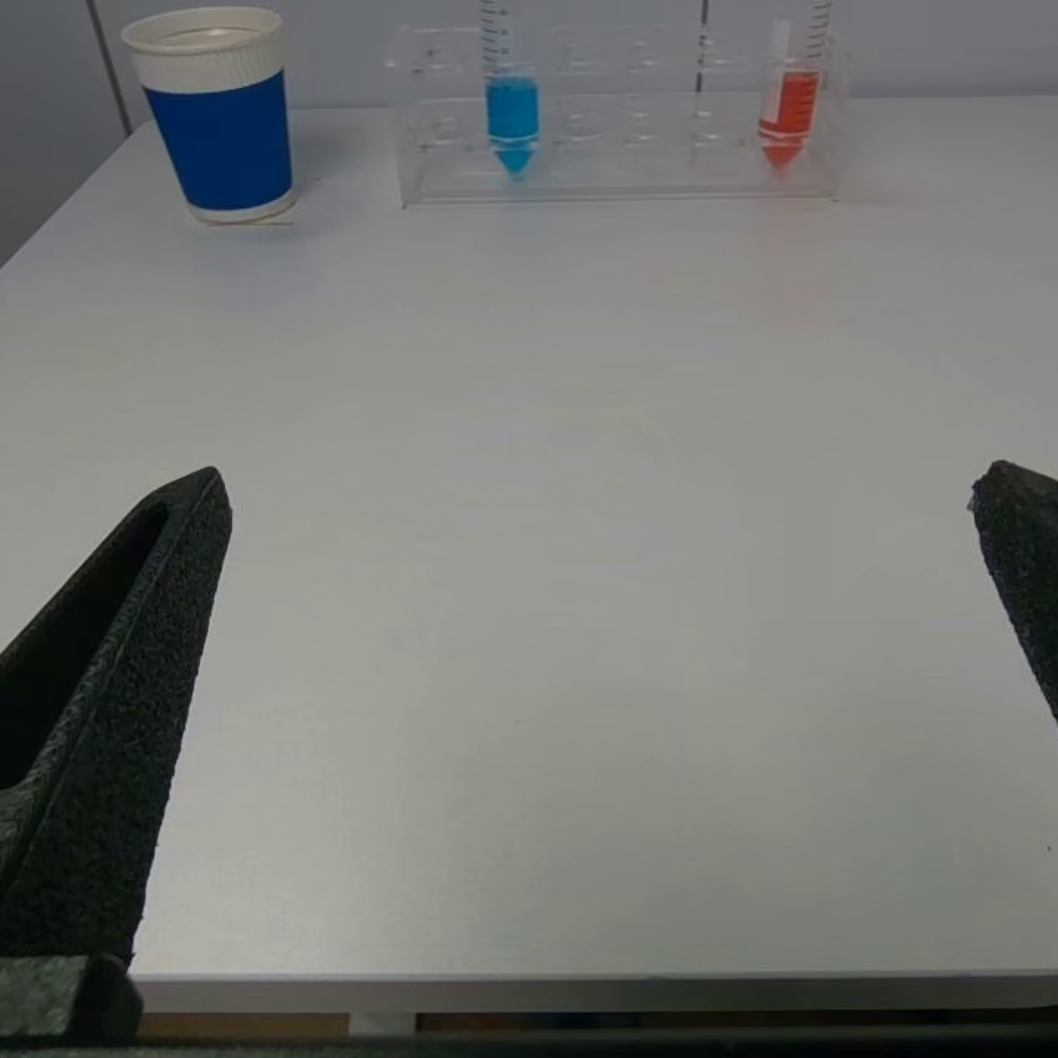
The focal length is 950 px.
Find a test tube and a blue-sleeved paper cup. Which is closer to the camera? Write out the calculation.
Test tube: at (512, 90), depth: about 50.5 cm
Blue-sleeved paper cup: at (204, 49), depth: about 44.2 cm
Compare the depths: 44.2 < 50.5
Closer: blue-sleeved paper cup
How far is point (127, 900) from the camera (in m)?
0.09
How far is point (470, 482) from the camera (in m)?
0.34
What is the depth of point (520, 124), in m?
0.52
